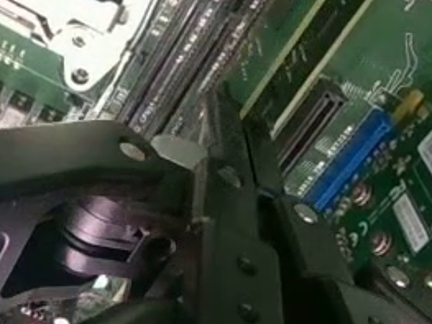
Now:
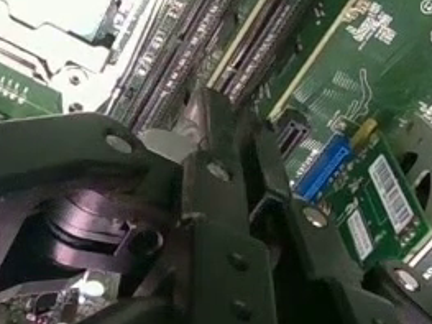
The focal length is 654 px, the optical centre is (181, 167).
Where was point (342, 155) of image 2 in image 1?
[382, 132]
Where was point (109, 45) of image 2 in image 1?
[119, 0]
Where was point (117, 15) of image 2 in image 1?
out of view
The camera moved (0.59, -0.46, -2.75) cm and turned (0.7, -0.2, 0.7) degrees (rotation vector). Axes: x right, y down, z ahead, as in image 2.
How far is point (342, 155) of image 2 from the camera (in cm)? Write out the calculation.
Match in image 1: (382, 132)
Lens distortion: small
Corrected for the turn = (382, 132) rotated by (-0.7, 0.2, -0.7) degrees = (384, 138)
Parallax in x = 384 - 342 = 42 px
Pixels from centre = 384 - 181 = 203 px
Depth = (focal length * move right - pixels from centre * move ahead) / parallax = (654 * 0.59 - 203 * (-2.75)) / 42 = (385.86 - (-558.25)) / 42 = 944.11 / 42 = 22.5 cm
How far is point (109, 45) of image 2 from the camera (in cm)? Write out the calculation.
Match in image 1: (119, 0)
Lens distortion: small
Corrected for the turn = (119, 0) rotated by (-0.7, 0.2, -0.7) degrees = (120, 9)
Parallax in y = 9 - 45 = -36 px
Pixels from centre = 9 - 167 = -158 px
Depth = (focal length * move down - pixels from centre * move ahead) / parallax = (654 * (-0.46) - (-158) * (-2.75)) / (-36) = (-300.84 - 434.5) / (-36) = -735.34 / (-36) = 20.4 cm
